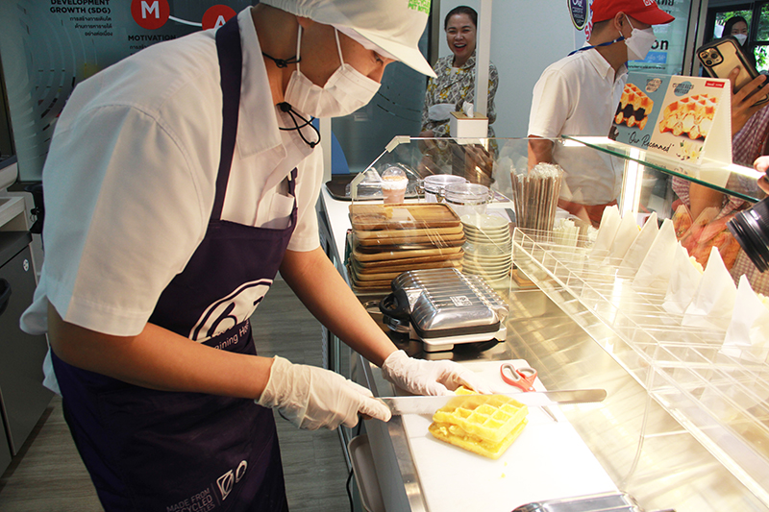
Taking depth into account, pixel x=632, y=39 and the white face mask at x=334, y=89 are 1372 mm apart.
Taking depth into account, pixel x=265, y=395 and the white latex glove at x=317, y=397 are 71 mm apart.
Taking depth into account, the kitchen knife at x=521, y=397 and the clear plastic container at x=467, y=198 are 576 mm apart.
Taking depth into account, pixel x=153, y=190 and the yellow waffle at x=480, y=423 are 453 mm apart.
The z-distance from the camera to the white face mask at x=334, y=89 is 846 mm.
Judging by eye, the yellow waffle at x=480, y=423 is 831 mm from the camera.
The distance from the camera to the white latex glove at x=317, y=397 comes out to 903 mm.
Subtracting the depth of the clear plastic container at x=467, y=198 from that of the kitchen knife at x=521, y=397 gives -492 mm.
